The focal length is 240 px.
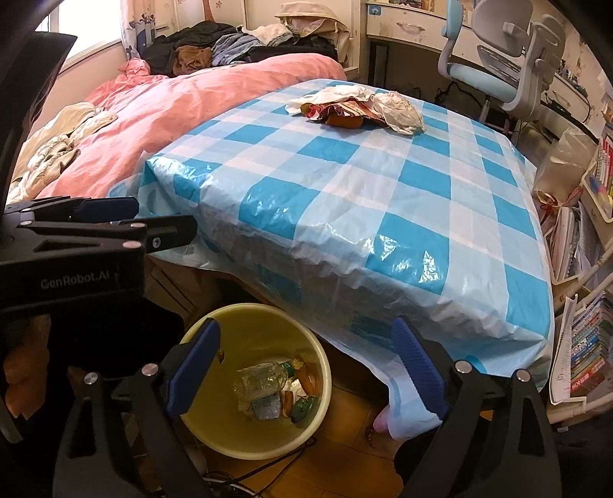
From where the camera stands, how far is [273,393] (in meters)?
0.424

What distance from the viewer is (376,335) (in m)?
0.214

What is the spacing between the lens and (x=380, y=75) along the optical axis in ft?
3.804

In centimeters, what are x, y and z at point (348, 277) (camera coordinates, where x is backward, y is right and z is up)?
(-16.8, 3.0, -1.4)

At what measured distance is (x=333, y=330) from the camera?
0.259 m

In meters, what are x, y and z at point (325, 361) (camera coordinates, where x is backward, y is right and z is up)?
(-0.277, 0.023, -0.130)

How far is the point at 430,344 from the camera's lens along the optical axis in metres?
0.084

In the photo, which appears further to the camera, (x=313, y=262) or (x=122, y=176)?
(x=122, y=176)

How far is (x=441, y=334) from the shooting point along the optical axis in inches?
6.06

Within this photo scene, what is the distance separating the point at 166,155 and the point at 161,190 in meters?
0.053

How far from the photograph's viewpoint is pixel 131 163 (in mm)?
246

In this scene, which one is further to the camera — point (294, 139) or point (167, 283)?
point (167, 283)

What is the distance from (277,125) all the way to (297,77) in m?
0.336

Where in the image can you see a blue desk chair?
[506, 65]

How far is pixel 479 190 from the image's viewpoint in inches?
8.16

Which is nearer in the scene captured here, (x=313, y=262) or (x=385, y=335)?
(x=313, y=262)

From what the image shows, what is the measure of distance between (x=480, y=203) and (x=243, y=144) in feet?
0.918

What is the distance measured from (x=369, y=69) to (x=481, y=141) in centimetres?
104.5
